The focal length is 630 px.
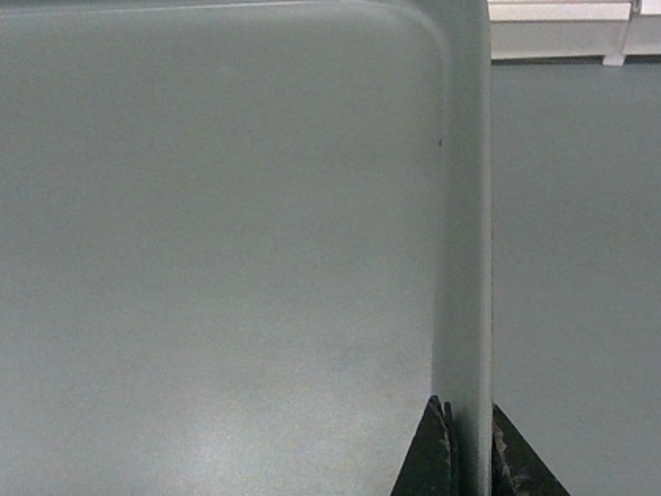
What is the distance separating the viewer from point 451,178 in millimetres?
121

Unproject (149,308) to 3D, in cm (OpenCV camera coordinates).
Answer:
(-3.3, 1.1, 12.1)

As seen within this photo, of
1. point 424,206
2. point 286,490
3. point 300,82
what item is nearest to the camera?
point 286,490

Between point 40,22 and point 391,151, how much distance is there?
0.100 metres

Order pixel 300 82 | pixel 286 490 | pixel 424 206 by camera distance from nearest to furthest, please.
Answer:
pixel 286 490
pixel 424 206
pixel 300 82

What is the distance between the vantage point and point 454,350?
0.100m

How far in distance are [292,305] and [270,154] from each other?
3.6 centimetres

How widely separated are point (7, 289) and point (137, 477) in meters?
0.049

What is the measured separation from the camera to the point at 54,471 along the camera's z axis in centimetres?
10.8

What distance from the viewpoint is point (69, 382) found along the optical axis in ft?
0.380

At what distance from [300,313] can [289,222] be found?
0.020 m

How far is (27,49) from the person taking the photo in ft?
0.544

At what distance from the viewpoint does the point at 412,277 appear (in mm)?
114

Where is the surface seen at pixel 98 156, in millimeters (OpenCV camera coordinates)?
(-50, -20, 144)

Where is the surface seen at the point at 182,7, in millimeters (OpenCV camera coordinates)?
(-36, -59, 163)

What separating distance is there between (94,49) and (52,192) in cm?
4.2

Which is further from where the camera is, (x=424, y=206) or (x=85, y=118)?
(x=85, y=118)

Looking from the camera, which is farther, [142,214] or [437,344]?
[142,214]

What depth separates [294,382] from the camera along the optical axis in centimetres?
10.8

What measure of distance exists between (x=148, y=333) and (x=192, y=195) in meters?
0.031

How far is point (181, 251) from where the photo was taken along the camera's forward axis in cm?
12.6

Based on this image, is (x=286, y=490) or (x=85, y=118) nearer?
(x=286, y=490)

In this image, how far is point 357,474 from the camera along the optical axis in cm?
9.9
